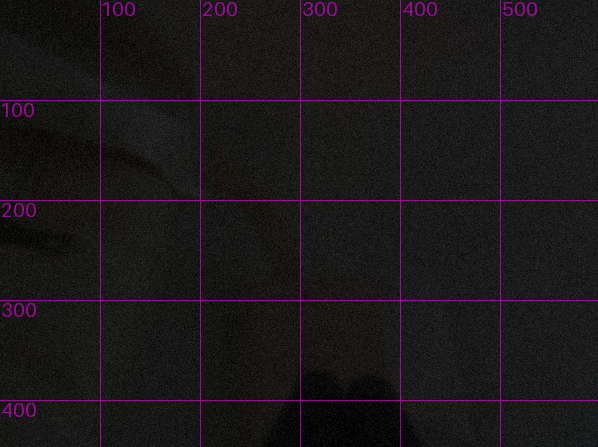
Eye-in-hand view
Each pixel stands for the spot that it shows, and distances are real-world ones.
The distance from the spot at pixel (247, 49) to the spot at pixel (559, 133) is 24 cm.
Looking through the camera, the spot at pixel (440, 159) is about 48 cm away.
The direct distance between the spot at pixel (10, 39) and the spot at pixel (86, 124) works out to 5 cm.
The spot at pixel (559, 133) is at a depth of 50 cm.
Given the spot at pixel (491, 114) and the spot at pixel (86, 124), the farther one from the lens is the spot at pixel (491, 114).
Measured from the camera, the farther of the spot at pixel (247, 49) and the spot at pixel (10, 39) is the spot at pixel (247, 49).
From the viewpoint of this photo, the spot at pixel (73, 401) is 28 cm away.
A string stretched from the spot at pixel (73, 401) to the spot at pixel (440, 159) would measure 27 cm.
